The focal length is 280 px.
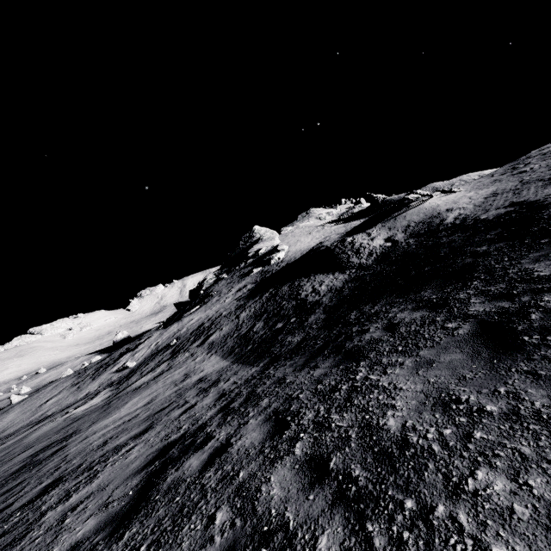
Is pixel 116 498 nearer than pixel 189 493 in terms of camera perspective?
No

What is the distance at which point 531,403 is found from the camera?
2.17 meters

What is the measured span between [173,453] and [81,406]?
18871 millimetres

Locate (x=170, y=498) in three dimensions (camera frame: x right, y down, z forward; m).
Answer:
(-1.29, 2.75, 3.39)

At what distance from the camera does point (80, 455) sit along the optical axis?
762 centimetres

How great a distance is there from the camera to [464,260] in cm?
804

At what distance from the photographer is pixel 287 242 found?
2359 inches

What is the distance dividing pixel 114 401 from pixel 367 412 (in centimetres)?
1585

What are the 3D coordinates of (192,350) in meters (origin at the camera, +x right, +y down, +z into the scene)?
(-5.86, 5.31, 19.42)

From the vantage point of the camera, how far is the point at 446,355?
3602mm

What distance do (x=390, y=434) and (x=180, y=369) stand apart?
14.4 m

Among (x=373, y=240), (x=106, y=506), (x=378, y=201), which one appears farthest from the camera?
(x=378, y=201)

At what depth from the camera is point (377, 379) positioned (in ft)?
12.8

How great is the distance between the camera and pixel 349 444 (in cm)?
276

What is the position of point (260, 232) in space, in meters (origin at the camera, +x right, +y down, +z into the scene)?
(-4.22, -11.94, 77.19)

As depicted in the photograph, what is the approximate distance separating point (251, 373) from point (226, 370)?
8.97 feet

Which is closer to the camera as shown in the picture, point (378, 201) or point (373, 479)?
point (373, 479)

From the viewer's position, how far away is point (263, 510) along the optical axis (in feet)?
7.93

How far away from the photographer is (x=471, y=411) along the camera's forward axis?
7.90 feet

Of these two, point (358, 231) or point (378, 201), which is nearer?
point (358, 231)

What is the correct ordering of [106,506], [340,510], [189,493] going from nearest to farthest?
1. [340,510]
2. [189,493]
3. [106,506]

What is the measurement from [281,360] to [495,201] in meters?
15.3

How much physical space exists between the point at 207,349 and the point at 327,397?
14.9 metres
